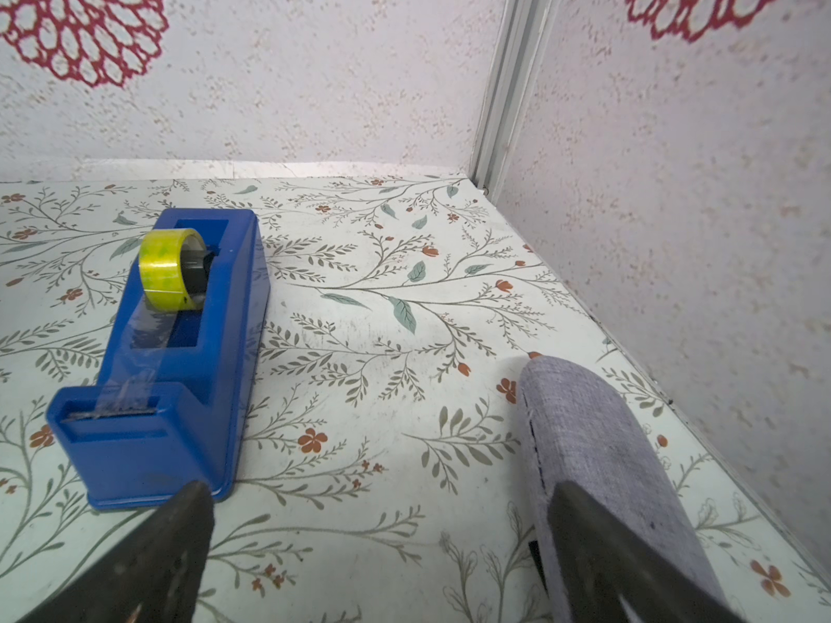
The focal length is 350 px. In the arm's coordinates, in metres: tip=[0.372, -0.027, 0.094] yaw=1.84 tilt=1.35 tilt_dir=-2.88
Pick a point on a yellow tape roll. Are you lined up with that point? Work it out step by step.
Yellow tape roll: at (165, 268)
Where the gripper would land, going straight down: (375, 594)
Offset right in the picture ≈ -0.108 m
Offset up in the picture ≈ 0.100 m
Picture right, in the arm's axes = (cos(yaw), sin(yaw)) = (cos(1.84), sin(1.84)) = (-0.266, 0.964)
Picture up, in the arm's axes = (-sin(yaw), cos(yaw)) = (-0.964, -0.266)
Move = offset right × picture right + offset up × picture up = -0.108 × (-0.266, 0.964) + 0.100 × (-0.964, -0.266) = (-0.068, -0.131) m
New position = tip + move = (0.372, -0.027) + (-0.068, -0.131) = (0.304, -0.158) m
Length of the move = √((-0.068)² + (-0.131)²) = 0.148 m
Lined up (within 0.02 m)? 0.148 ≥ 0.02, so no
